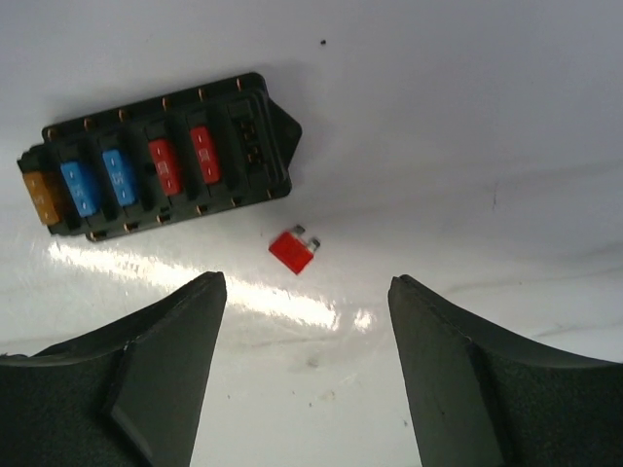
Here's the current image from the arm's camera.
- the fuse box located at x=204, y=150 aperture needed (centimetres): 5.1
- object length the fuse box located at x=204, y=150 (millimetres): 103
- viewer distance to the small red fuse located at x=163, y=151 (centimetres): 13.1
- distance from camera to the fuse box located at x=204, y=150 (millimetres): 131
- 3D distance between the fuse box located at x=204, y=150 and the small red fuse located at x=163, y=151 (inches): 0.6
